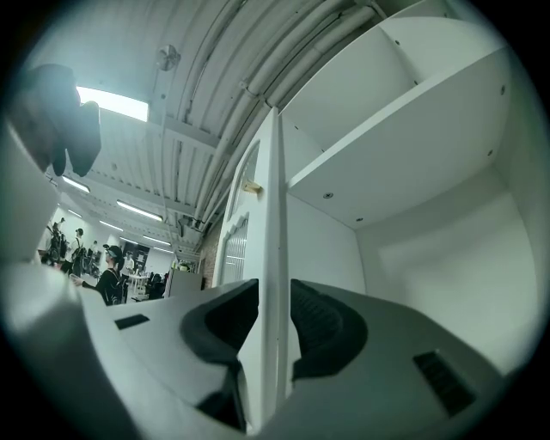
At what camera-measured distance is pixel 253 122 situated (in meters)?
0.834

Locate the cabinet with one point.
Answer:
[405,104]

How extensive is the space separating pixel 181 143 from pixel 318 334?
1.966 metres

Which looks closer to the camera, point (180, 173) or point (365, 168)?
point (365, 168)

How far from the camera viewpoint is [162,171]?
63.72 inches

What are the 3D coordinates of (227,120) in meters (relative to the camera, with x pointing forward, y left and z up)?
(1.102, 0.490, 1.012)

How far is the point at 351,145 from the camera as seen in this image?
4.36 inches

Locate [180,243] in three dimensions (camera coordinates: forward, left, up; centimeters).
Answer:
(412.7, 345.7, -89.5)

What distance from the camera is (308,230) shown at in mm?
169

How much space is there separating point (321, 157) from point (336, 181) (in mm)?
40

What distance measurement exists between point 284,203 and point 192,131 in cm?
153.9

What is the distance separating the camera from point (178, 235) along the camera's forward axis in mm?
3783

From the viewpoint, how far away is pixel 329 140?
381 millimetres

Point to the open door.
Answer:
(272,198)

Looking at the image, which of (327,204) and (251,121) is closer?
(327,204)

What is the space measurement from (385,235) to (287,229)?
0.780 feet

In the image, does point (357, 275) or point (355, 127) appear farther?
point (355, 127)

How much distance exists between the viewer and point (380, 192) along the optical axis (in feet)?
0.543

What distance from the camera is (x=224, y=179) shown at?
4.396ft
